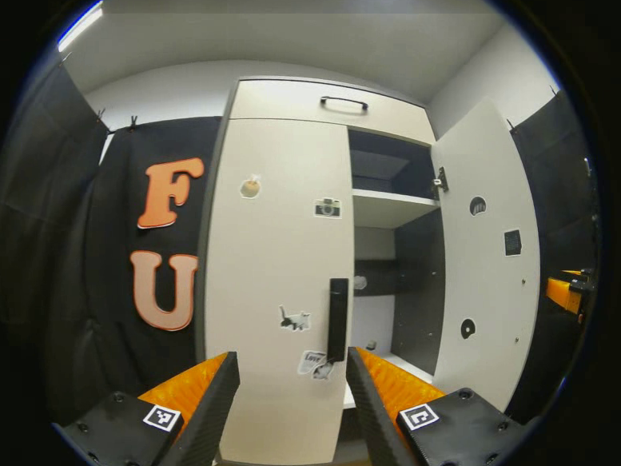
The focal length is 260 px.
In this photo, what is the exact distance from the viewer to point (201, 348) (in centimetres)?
33.2

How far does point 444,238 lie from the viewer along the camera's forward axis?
0.519 m

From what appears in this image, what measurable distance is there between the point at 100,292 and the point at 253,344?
74.7 cm

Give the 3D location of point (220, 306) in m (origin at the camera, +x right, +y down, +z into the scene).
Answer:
(-0.136, 0.128, 0.358)

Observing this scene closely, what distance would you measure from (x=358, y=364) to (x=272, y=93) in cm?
60.3

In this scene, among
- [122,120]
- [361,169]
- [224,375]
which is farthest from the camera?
[122,120]

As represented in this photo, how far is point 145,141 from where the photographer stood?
0.915m

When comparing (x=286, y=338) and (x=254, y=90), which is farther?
(x=254, y=90)

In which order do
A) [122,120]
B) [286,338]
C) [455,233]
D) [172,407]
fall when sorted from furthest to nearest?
[122,120]
[455,233]
[286,338]
[172,407]

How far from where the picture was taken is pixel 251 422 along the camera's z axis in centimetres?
31.0

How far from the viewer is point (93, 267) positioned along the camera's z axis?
0.669 m

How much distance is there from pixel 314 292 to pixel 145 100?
2315 mm

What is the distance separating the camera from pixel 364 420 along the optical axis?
0.283 feet

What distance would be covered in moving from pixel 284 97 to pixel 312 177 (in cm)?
25.2

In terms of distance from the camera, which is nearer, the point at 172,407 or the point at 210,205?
the point at 172,407

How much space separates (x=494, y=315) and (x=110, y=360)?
3.695 feet

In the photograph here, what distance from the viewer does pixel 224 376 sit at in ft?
0.371

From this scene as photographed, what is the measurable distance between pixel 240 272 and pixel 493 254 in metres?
0.443

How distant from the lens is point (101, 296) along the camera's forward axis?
2.192 ft

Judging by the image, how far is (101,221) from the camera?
74.7 cm

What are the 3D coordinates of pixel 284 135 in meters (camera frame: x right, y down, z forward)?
(-0.047, -0.218, 0.466)

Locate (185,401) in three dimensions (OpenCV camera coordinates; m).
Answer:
(-0.054, 0.086, 0.080)

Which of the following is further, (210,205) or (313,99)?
(313,99)
